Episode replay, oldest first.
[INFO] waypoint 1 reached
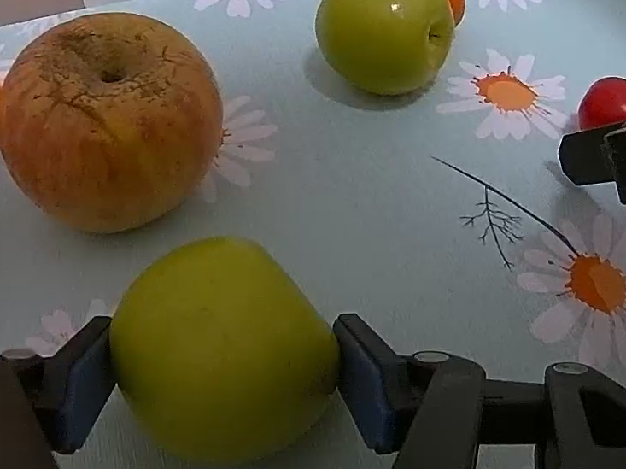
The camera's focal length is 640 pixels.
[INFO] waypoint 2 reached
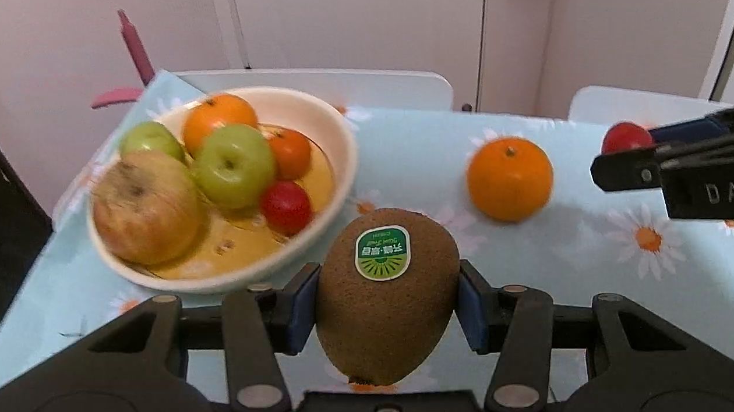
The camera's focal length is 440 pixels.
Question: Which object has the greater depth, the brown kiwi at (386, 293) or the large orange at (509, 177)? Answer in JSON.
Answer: {"value": "large orange"}

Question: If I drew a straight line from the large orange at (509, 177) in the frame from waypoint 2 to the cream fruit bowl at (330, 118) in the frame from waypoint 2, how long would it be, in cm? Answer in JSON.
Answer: {"value_cm": 14.1}

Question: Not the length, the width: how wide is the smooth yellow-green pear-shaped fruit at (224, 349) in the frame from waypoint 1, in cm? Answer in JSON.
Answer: {"value_cm": 4.4}

